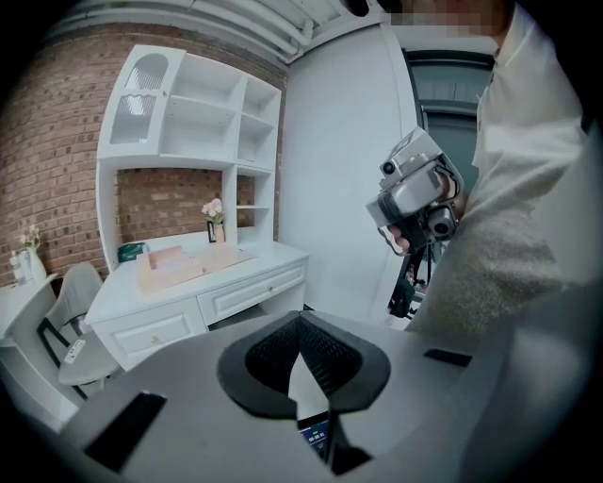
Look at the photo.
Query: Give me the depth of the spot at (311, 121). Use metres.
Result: It's 0.960 meters away.
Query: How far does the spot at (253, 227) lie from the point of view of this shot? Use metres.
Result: Looks like 1.176 meters.
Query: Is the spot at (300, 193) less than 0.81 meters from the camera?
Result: no
